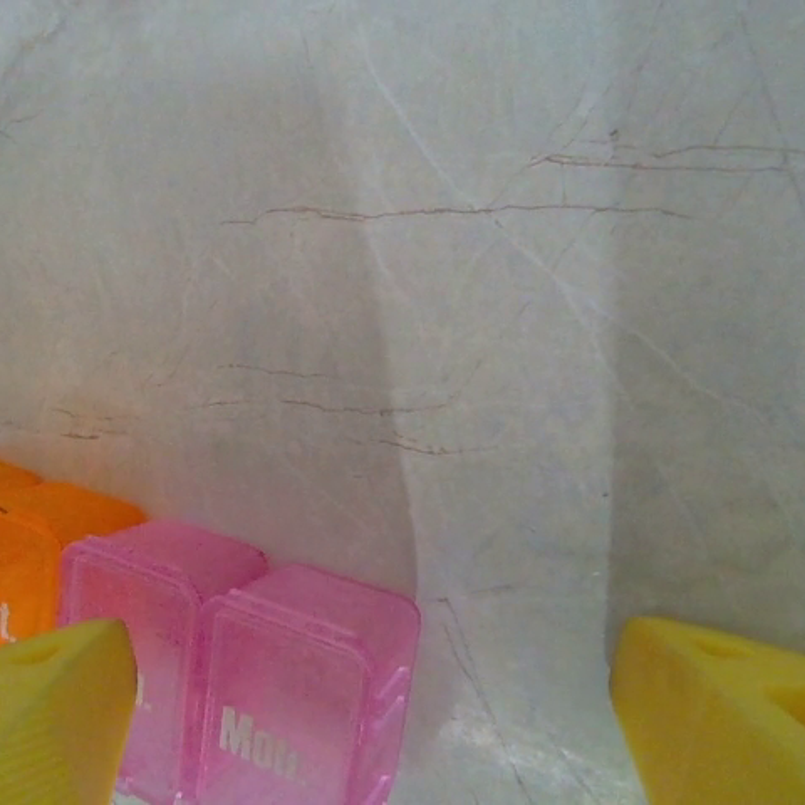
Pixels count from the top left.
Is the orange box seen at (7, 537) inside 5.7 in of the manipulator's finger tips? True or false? true
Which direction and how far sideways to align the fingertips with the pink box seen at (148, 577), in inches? left 1.3 in
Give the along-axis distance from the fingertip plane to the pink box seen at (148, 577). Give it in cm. 1.0 cm
